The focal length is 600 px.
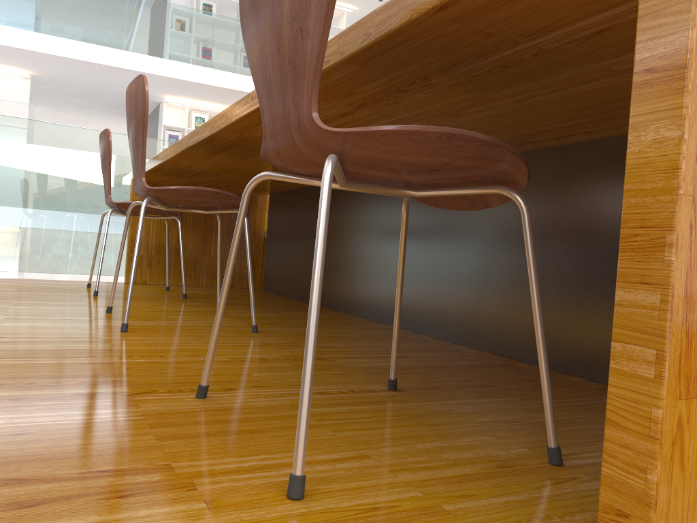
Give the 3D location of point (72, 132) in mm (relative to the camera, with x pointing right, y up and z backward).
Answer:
(-1425, 666, -3117)

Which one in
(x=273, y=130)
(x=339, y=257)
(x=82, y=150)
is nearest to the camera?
(x=273, y=130)

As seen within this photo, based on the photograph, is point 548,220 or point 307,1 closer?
point 307,1

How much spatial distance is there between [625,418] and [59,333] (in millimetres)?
1390

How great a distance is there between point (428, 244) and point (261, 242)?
5.77 feet

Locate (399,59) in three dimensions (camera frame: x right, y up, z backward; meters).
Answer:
(0.08, 0.31, -0.94)

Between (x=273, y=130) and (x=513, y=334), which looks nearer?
(x=273, y=130)

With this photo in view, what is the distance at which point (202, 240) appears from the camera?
341cm

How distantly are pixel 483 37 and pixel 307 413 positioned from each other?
55 centimetres

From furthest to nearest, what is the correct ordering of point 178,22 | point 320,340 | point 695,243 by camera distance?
1. point 178,22
2. point 320,340
3. point 695,243

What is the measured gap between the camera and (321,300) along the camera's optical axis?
2.72m

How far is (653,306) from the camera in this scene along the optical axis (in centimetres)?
45

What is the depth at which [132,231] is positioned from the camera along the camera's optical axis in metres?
3.24

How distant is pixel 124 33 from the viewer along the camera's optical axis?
24.9ft

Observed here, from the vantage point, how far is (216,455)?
718 mm

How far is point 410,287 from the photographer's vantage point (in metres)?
2.07

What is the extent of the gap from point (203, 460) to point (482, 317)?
1171 mm

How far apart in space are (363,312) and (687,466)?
1918 mm

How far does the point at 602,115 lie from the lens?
118cm

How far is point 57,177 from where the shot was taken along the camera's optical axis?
3.09 metres

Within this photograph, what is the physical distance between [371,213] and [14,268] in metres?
1.89

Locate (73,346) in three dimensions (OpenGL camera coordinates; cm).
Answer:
(-61, -19, -134)

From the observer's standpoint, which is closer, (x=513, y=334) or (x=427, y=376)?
(x=427, y=376)
